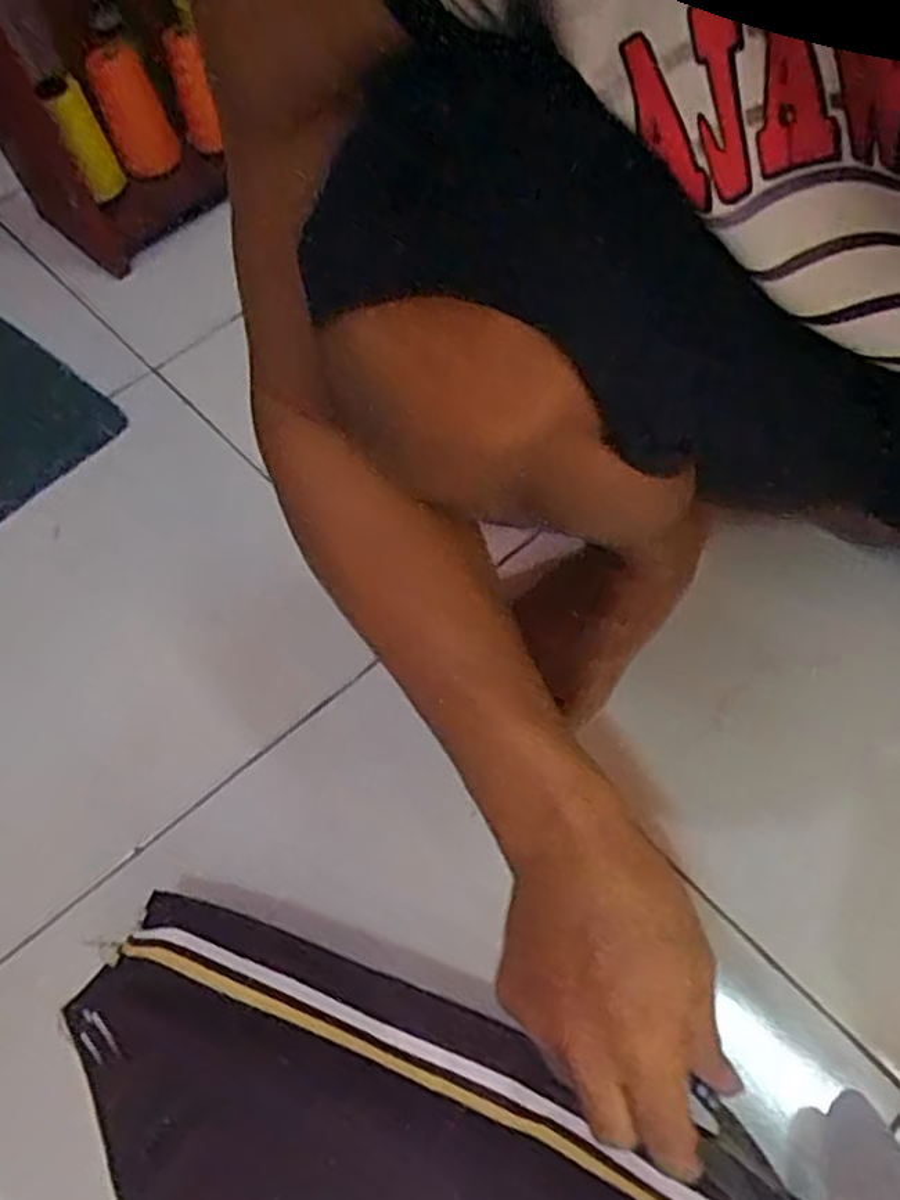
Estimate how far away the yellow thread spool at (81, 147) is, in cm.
83.7
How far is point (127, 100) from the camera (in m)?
0.849
